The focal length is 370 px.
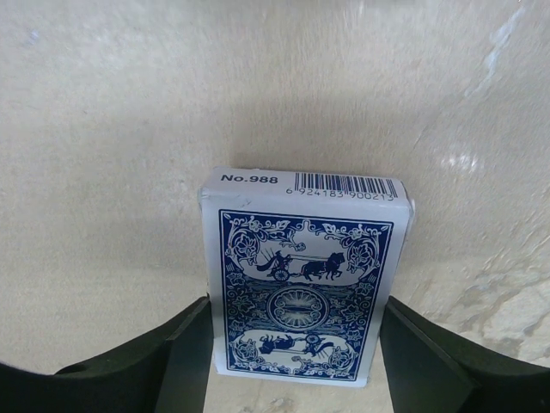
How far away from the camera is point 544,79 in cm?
12.0

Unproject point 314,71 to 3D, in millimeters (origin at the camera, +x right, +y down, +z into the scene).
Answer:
(13, -45, 124)

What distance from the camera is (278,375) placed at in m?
0.150

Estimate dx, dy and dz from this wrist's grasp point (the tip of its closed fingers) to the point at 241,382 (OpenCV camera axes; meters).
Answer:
(-0.028, 0.056, 0.054)

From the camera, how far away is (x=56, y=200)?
0.153 meters

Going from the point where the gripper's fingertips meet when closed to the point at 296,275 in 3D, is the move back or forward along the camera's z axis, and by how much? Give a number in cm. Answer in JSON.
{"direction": "back", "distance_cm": 2.0}

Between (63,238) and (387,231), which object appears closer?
(387,231)

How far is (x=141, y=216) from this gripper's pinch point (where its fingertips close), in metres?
0.072

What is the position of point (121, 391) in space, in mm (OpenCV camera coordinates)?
(-26, 32, 66)

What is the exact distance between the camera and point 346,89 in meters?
0.126

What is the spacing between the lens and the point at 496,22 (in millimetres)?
114

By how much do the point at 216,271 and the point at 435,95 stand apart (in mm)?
97

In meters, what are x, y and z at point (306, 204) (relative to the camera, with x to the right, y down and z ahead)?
(0.010, -0.001, 0.112)

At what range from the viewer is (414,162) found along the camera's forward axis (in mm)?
137

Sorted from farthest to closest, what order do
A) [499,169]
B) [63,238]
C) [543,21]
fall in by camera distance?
[63,238] > [499,169] > [543,21]

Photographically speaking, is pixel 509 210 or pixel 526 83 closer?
pixel 526 83

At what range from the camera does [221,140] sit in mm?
138

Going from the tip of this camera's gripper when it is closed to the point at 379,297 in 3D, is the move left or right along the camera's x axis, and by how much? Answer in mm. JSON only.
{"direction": "right", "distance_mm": 27}

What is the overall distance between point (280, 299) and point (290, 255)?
0.019m

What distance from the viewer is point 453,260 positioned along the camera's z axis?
15.7 cm

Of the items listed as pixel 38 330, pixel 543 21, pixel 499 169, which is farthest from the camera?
pixel 38 330

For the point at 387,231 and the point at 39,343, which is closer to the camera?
the point at 387,231

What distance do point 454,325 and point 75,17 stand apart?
0.197m

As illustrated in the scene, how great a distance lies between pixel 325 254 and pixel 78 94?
0.100 metres

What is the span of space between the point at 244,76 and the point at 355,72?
1.47 inches

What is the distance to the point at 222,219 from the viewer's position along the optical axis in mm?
118

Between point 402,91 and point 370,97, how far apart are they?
11 mm
